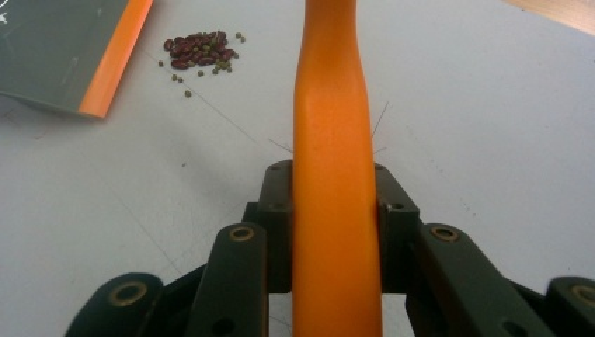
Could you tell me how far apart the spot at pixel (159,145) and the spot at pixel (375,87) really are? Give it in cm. Estimated: 17cm.
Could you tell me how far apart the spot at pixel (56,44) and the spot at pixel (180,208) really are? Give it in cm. Estimated: 21cm.
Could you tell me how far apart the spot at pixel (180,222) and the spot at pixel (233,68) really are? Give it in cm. Estimated: 14cm.
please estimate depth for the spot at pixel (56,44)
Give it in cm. It's roughly 27cm from the lens.
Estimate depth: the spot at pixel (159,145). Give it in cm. 22cm.
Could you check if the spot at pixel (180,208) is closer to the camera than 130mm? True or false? false
